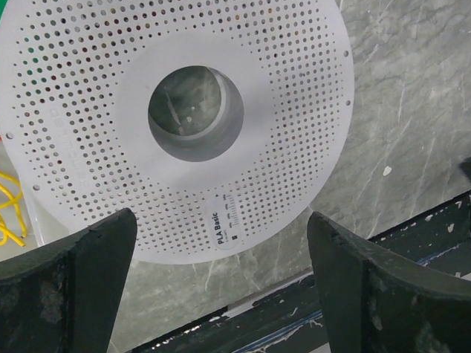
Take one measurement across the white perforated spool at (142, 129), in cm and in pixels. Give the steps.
Physical span ~ 19.7 cm
Edges: (0, 129), (347, 129)
Apparent span = 347 - 0 = 347 px
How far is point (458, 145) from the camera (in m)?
0.332
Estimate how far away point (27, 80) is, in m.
0.152
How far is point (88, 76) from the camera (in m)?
0.158
